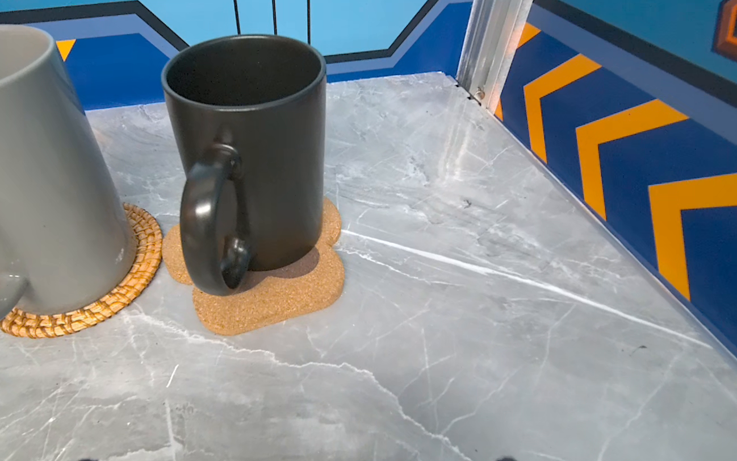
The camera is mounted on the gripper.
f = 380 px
[INFO] rattan round in view: 1.
[INFO] paw coaster position in the image: <275, 303>
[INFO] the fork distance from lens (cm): Fork not visible.
[INFO] can see the black cup: 1.
[INFO] sensor-to-surface at <335, 346> distance (cm): 20.1
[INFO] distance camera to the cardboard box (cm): Cardboard box not found.
